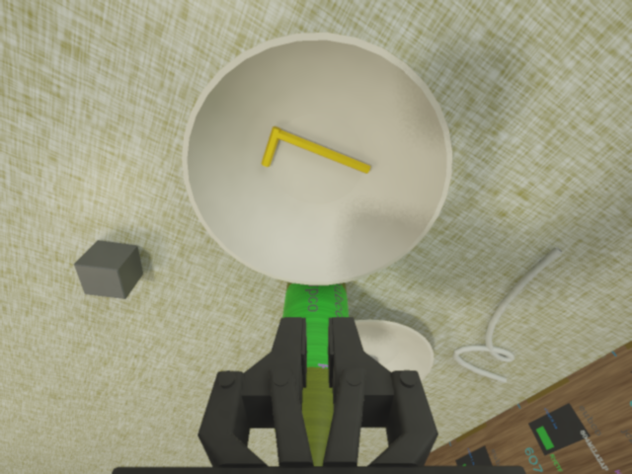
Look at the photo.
The picture puts the block seen at x=110, y=269 at a depth of 25 centimeters.
The range from the camera to the hex key seen at x=310, y=147 is 22 centimeters.
In this photo, of the bowl seen at x=306, y=190 and the spot at pixel x=322, y=441, the one closer to the camera is the spot at pixel x=322, y=441.
